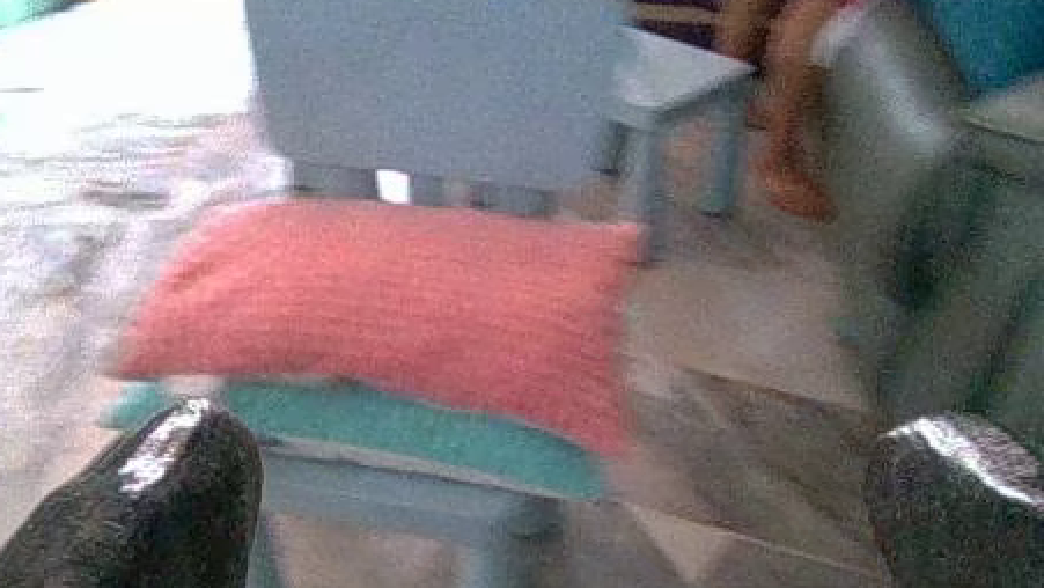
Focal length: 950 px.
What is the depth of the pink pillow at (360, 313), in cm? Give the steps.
Actual size ~ 40.8 cm
Edges: (149, 292), (619, 339)
Size in the image = sqrt((619 - 149)**2 + (339 - 292)**2) = 472 px
Depth = focal length * actual size / size in the image = 950 * 40.8 / 472 = 82.1 cm
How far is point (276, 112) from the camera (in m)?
0.930
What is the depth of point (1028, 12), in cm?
98.6
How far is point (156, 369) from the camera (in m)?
0.789
